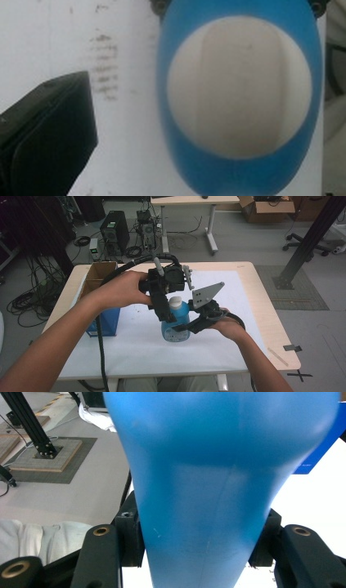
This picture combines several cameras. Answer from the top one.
Query: Tell me the distance between the cap located at <237, 84> and point <287, 72>.
Result: 0.4 inches.
Query: Estimate the distance from the camera to point <106, 38>.
Options: 9.6 inches | 4.2 inches | 14.5 inches | 6.3 inches
Result: 14.5 inches
Query: Tell me the distance from the viewpoint to the cap located at <237, 84>.
Options: 1.9 inches | 2.7 inches | 5.6 inches | 3.9 inches
Result: 2.7 inches
Query: What's the z-distance of point <226, 108> from the camera?
Options: 2.8 inches | 1.9 inches | 4.3 inches
Result: 2.8 inches
Query: Calculate the distance from point <222, 61> to point <106, 38>.
Options: 26.4 inches | 56.1 inches | 12.5 inches | 119.0 inches
Result: 12.5 inches
